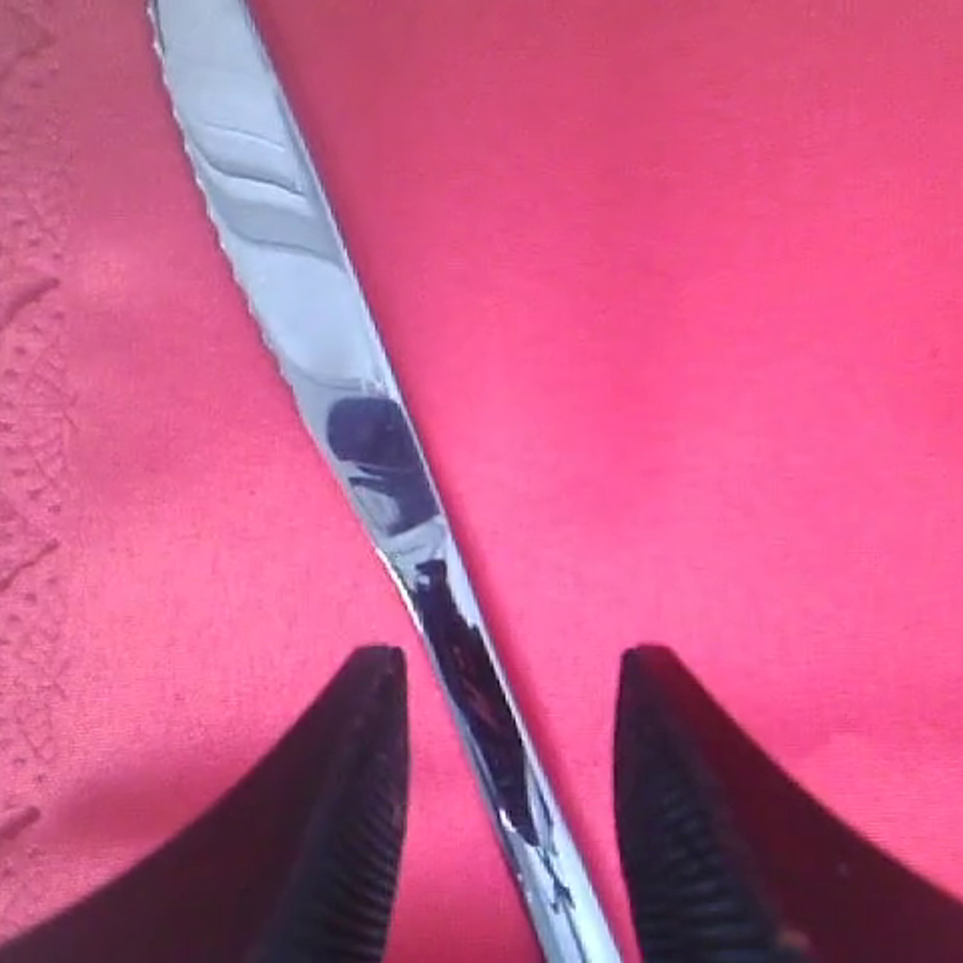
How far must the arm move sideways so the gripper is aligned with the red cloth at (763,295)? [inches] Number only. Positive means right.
1.5
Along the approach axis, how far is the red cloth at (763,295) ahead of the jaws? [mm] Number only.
48
